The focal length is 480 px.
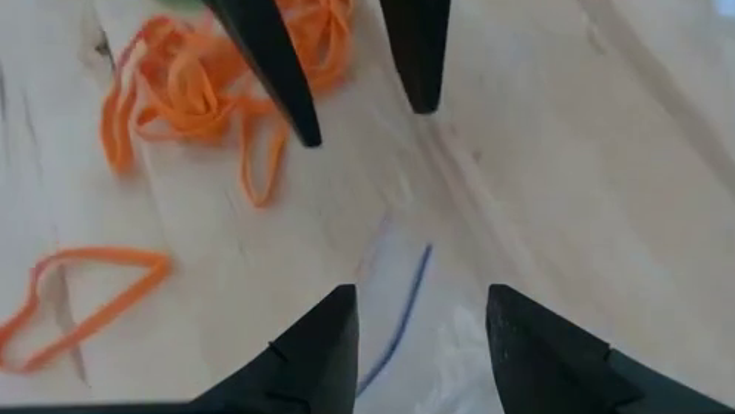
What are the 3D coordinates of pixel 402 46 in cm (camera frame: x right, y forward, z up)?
(1.0, 13.0, 4.3)

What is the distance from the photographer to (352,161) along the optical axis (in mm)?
207

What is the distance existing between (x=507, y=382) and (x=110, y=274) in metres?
0.168

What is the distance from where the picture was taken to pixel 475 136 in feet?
0.678

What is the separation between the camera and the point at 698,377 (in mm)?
162

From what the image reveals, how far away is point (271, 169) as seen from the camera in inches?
8.14

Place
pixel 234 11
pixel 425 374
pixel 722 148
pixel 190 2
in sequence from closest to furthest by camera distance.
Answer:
pixel 234 11 → pixel 425 374 → pixel 722 148 → pixel 190 2

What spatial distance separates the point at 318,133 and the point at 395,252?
0.261ft

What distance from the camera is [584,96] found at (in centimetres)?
21.0

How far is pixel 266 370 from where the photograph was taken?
65 millimetres

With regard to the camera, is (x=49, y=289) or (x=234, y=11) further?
(x=49, y=289)

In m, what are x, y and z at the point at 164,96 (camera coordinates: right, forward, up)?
(-0.089, 0.217, 0.049)

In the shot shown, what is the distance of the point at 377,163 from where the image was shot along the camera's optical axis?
20.5 cm

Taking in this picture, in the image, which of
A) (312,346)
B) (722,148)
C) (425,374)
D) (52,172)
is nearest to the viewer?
(312,346)

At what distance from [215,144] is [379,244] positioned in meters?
0.087

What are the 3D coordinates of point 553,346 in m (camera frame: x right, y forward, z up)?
(0.029, 0.074, -0.022)

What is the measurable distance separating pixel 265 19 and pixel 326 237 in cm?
10.1

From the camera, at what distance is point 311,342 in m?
0.074

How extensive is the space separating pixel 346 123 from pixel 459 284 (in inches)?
3.39

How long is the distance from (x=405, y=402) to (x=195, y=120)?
0.144 meters

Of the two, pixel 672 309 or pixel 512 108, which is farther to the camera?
pixel 512 108

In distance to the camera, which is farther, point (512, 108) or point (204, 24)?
point (204, 24)

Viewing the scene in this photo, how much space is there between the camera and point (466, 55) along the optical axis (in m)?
0.224
